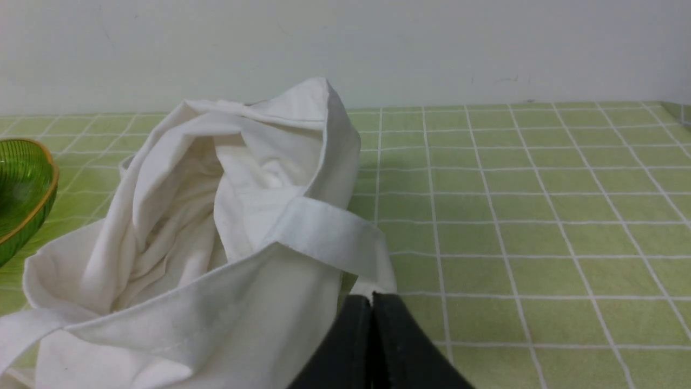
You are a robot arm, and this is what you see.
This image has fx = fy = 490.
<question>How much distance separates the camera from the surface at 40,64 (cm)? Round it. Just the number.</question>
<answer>58</answer>
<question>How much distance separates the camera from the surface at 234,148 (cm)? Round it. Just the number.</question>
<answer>29</answer>
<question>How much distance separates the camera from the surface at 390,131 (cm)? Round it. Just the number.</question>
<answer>53</answer>
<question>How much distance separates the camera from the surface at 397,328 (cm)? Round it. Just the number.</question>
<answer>9</answer>
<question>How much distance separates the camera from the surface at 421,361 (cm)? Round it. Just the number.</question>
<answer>8</answer>
